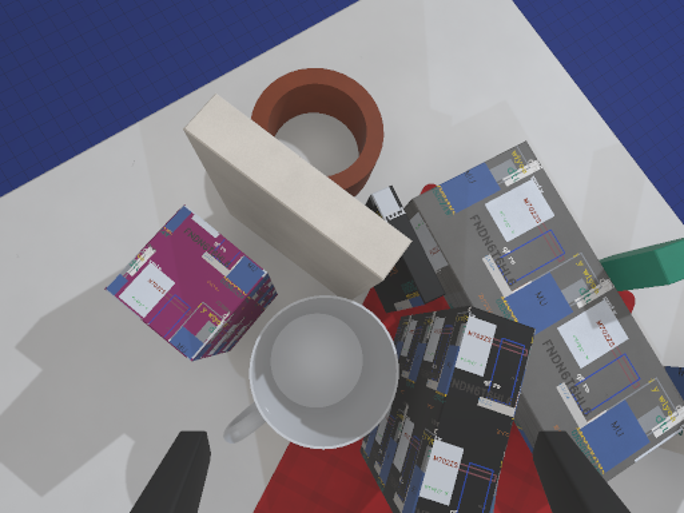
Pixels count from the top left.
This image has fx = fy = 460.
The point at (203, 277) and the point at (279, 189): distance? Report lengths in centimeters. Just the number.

6.1

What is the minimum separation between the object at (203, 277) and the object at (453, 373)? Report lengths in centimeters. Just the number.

10.2

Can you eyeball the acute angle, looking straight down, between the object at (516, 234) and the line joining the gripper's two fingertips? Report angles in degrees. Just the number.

62

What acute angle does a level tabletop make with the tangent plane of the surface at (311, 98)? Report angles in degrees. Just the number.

90

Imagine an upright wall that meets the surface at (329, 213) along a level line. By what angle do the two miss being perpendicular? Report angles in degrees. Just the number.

0

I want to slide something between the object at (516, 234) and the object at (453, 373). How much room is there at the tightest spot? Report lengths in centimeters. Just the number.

1.6

